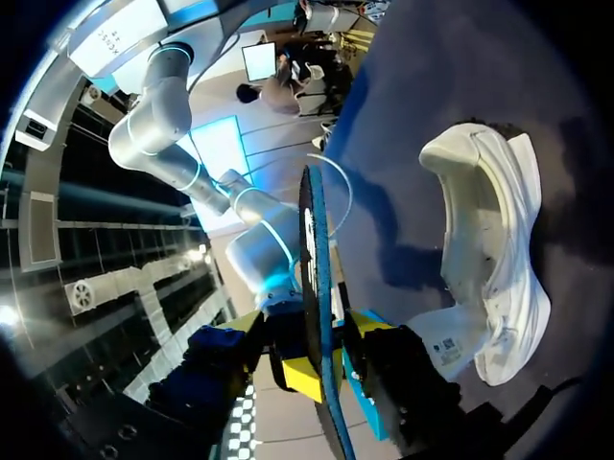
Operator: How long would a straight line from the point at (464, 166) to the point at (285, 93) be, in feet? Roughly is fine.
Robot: 7
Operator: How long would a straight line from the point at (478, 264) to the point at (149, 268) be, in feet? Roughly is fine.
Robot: 18
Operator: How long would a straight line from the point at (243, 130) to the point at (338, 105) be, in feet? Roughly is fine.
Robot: 3
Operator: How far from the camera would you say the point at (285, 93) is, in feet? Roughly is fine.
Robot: 5
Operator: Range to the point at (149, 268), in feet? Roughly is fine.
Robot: 13
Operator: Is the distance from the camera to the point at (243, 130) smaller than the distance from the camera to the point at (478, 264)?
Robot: No.
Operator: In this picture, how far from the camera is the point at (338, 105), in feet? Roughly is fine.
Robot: 6
